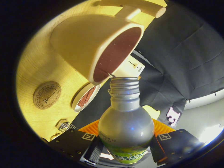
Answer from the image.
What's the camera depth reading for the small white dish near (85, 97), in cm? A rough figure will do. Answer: Depth: 36 centimetres.
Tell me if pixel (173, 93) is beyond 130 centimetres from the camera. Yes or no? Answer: No.
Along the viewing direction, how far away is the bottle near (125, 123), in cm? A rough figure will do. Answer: It's roughly 6 centimetres from the lens.
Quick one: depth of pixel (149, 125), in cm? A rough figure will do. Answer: Roughly 6 centimetres.
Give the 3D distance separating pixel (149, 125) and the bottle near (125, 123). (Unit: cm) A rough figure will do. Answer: It comes to 3 centimetres.
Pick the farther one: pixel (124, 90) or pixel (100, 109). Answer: That would be pixel (100, 109).
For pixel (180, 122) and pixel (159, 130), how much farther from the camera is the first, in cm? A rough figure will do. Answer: Pixel (180, 122) is 147 centimetres farther back.
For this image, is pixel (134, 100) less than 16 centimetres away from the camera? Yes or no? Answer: Yes.
